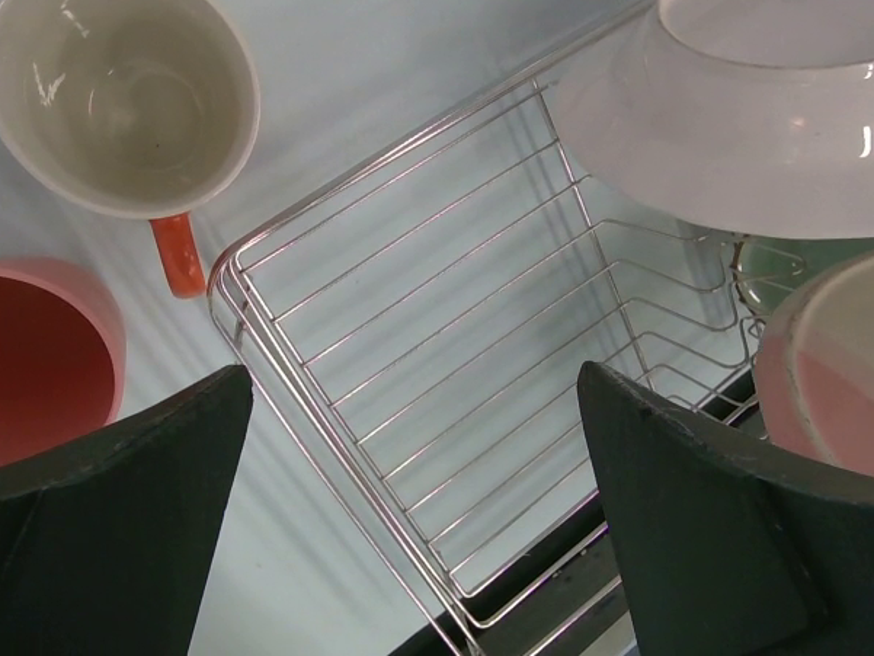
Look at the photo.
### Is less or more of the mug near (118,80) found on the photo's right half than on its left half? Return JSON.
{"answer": "less"}

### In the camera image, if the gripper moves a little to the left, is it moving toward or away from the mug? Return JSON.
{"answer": "toward"}

